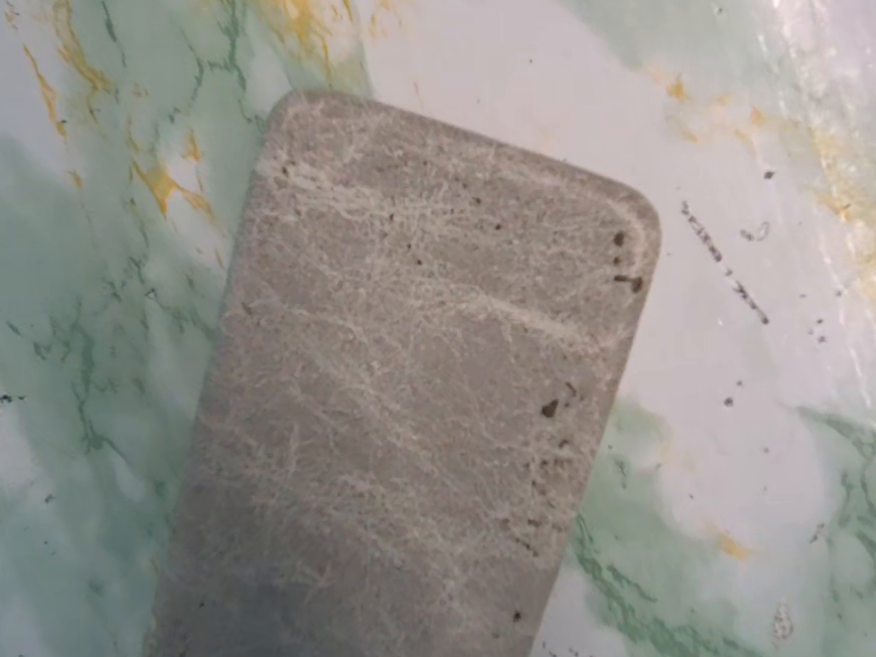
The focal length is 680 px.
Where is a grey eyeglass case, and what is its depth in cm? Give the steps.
Location: (415, 397)
Opposite edges: (177, 509), (546, 605)
Apparent span = sqrt((546 - 177)^2 + (605 - 509)^2) = 381 px
Real span ≈ 6.5 cm
Depth = focal length * real span / apparent span = 680 * 6.5 / 381 = 11.6 cm
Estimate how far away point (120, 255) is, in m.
0.15
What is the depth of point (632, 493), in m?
0.14
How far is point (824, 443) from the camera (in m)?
0.14
